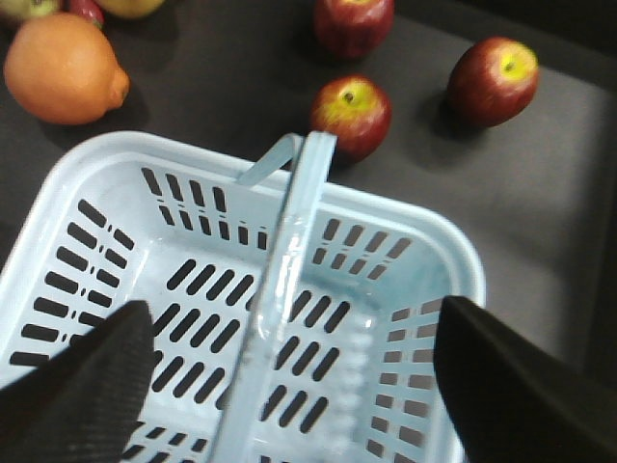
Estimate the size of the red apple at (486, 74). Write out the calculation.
Physical size ~ 7.4 cm
Endpoints: (464, 52), (522, 110)
Apparent size = sqrt((522 - 464)**2 + (110 - 52)**2) = 82 px
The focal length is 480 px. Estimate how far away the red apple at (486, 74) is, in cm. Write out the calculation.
Distance = focal length * physical size / apparent size = 480 * 7.4 / 82 = 43.3 cm
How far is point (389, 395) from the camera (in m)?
0.350
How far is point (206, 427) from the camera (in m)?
0.380
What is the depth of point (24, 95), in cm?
39.7
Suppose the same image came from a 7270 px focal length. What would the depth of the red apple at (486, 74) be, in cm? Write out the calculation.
Distance = focal length * physical size / apparent size = 7270 * 7.4 / 82 = 656.1 cm
